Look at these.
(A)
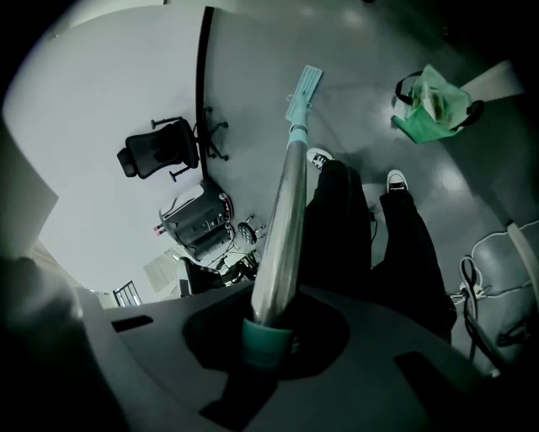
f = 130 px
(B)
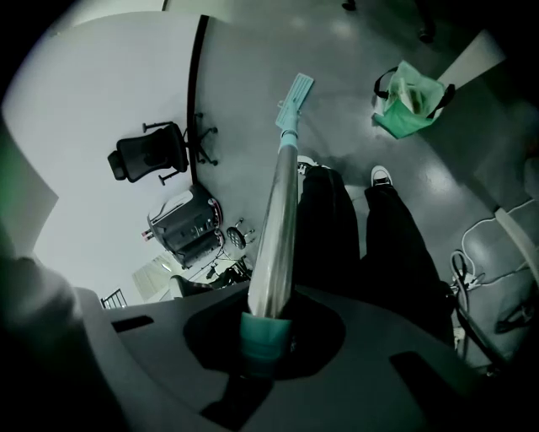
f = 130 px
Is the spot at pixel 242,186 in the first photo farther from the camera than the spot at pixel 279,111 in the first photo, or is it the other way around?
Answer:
It would be the spot at pixel 242,186 in the first photo.
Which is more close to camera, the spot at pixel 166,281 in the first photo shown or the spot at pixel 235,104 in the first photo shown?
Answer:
The spot at pixel 235,104 in the first photo shown is closer to the camera.
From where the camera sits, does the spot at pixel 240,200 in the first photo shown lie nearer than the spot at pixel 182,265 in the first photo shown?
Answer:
No
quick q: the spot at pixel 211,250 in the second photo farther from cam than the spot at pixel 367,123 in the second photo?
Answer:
Yes
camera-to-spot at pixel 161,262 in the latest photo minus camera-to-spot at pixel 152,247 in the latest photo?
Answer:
Close to 0.85 m.
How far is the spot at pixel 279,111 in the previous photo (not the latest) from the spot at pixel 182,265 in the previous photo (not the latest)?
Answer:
Roughly 0.97 m.
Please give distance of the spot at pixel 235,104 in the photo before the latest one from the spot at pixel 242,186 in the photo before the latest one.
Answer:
0.86 m
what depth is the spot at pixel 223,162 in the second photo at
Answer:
Somewhere near 1.28 m.
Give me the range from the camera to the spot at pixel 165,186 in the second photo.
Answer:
It's roughly 1.55 m from the lens.
